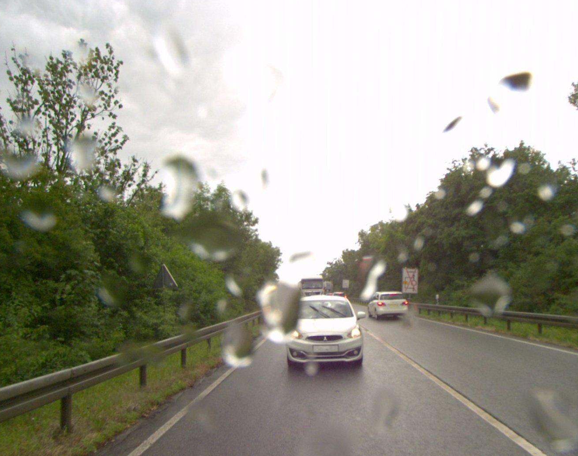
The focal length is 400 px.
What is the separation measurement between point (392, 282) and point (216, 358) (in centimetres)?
3834

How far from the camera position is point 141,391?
6305 millimetres

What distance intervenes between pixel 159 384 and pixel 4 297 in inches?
166

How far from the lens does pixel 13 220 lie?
359 inches

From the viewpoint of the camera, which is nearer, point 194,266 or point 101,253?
point 101,253

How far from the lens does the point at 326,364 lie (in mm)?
8861

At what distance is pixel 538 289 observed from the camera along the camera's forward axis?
1535 centimetres

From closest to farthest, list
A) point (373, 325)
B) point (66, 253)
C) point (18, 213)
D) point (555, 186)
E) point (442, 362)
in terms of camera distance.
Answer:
point (442, 362), point (18, 213), point (66, 253), point (373, 325), point (555, 186)

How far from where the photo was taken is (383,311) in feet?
63.8

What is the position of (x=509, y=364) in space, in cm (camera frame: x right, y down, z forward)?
(484, 294, 800)

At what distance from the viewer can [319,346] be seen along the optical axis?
8337 millimetres

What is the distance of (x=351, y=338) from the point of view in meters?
8.69

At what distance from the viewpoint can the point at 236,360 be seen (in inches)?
396

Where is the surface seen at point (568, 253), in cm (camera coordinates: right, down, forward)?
(1087, 96, 1471)

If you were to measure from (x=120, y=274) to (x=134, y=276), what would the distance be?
158cm

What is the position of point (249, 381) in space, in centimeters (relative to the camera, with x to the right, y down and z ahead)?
(-75, 299, 749)

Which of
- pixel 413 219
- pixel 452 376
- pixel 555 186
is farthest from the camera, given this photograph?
pixel 413 219

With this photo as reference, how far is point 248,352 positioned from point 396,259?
108ft

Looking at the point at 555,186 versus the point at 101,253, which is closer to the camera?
the point at 101,253

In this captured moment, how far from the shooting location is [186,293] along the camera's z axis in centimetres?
1473

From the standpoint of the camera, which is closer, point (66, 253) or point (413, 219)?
point (66, 253)

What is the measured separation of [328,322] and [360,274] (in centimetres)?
6087

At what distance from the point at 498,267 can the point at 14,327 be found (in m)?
23.5
